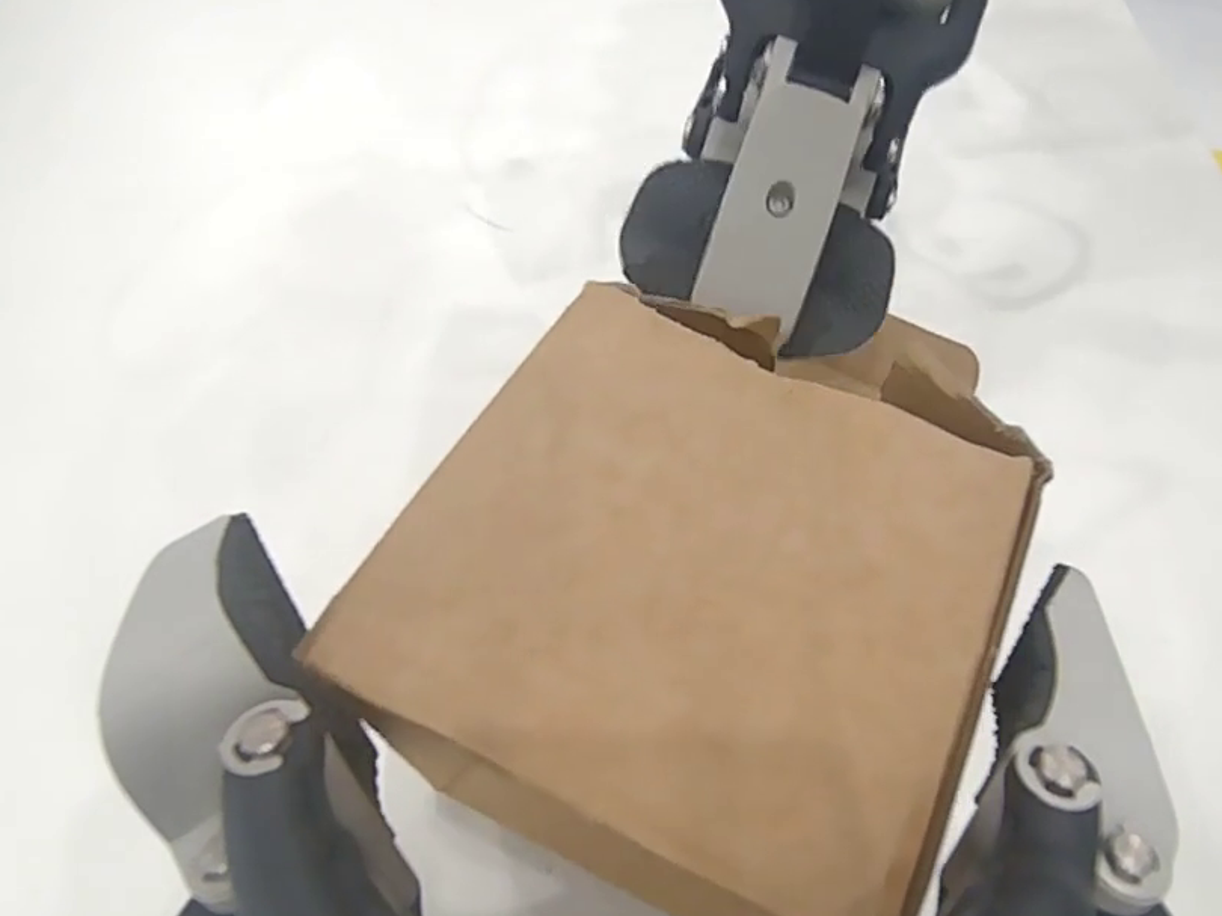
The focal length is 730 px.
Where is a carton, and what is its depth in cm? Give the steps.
Location: (685, 592)
Endpoints: (409, 502), (966, 741)
Apparent span = √((966 - 409)² + (741 - 502)²) = 606 px
Actual span ≈ 8.2 cm
Distance = focal length × actual span / apparent span = 730 × 8.2 / 606 = 9.9 cm
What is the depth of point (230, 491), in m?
0.20
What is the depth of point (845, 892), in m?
0.08
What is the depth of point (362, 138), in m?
0.28
